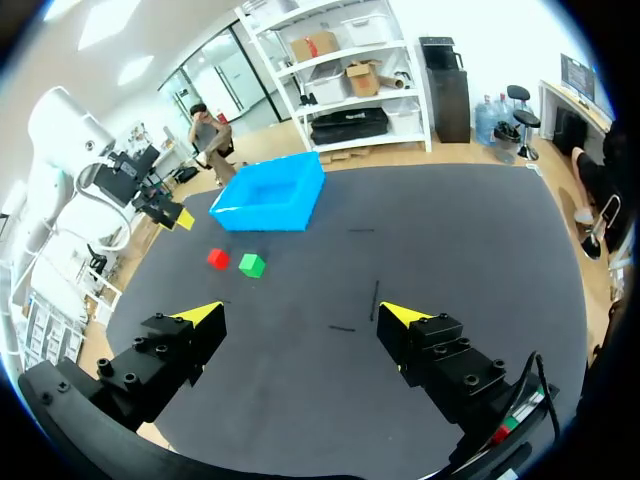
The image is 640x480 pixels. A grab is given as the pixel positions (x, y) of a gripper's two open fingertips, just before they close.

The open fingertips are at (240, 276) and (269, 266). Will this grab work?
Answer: Yes

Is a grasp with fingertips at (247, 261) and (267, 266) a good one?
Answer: Yes

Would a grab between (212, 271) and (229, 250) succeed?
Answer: Yes

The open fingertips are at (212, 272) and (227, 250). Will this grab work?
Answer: Yes

